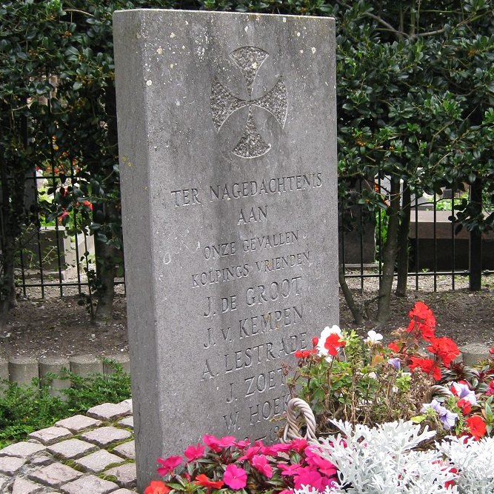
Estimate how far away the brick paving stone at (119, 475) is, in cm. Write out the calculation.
Edge pixels: (103, 473), (136, 473)
Physical span ≈ 14.2 cm
Span in pixels = 136 − 103 = 33 px
Focal length ≈ 830 px
Distance from the camera = focal length × physical span ÷ span in pixels = 830 × 14.2 ÷ 33 = 357.2 cm
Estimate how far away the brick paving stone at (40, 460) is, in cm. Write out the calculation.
Edge pixels: (29, 461), (55, 460)
Physical span ≈ 12.1 cm
Span in pixels = √((55 − 29)² + (461 − 460)²) = 26 px
Distance from the camera = focal length × physical span ÷ span in pixels = 830 × 12.1 ÷ 26 = 386.3 cm
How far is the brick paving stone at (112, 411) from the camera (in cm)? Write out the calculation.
Edge pixels: (86, 415), (132, 408)
Physical span ≈ 25.0 cm
Span in pixels = √((132 − 86)² + (415 − 408)²) = 47 px
Distance from the camera = focal length × physical span ÷ span in pixels = 830 × 25.0 ÷ 47 = 441.5 cm
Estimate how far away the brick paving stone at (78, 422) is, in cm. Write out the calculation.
Edge pixels: (55, 425), (101, 421)
Physical span ≈ 24.3 cm
Span in pixels = √((101 − 55)² + (425 − 421)²) = 46 px
Distance from the camera = focal length × physical span ÷ span in pixels = 830 × 24.3 ÷ 46 = 438.5 cm
